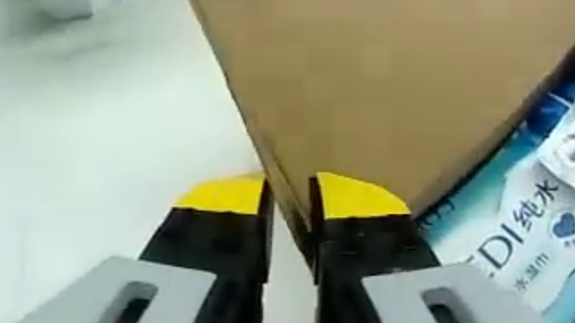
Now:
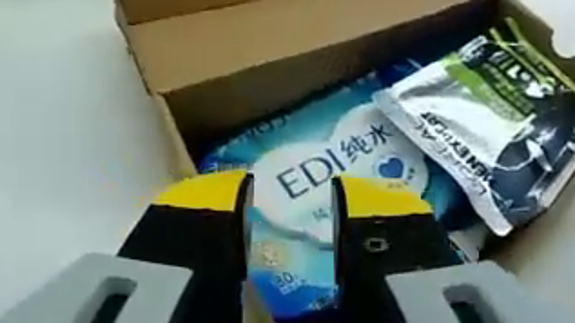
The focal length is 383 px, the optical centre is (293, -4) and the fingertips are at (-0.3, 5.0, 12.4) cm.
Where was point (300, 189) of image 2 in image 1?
[483, 275]
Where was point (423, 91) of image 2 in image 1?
out of view
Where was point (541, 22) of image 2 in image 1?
out of view
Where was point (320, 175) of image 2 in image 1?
[501, 255]
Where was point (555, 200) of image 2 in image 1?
out of view
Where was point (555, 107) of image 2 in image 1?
out of view
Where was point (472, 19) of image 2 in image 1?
out of view
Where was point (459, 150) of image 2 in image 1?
out of view
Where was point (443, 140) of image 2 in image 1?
out of view
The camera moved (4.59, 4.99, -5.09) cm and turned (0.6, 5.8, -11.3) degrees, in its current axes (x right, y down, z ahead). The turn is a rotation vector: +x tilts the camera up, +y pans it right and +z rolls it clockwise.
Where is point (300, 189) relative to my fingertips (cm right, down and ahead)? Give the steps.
Match in image 1: (483, 275)
Lens distortion: too large to triangulate
Estimated depth ≈ 18.6 cm
Right of the camera ≈ 0.4 cm
Down from the camera ≈ 10.3 cm
Offset = (right, down, depth) - fingertips = (0.4, 10.3, 18.6) - (-0.3, 5.0, 12.4) = (0.7, 5.3, 6.2) cm
Between the fingers? no
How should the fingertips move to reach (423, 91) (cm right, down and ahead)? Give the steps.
Match in image 1: out of view, so can't triangulate
Estimated depth ≈ 22.9 cm
Right of the camera ≈ 8.3 cm
Down from the camera ≈ 6.1 cm
Offset = (right, down, depth) - fingertips = (8.3, 6.1, 22.9) - (-0.3, 5.0, 12.4) = (8.6, 1.1, 10.5) cm
Between the fingers? no
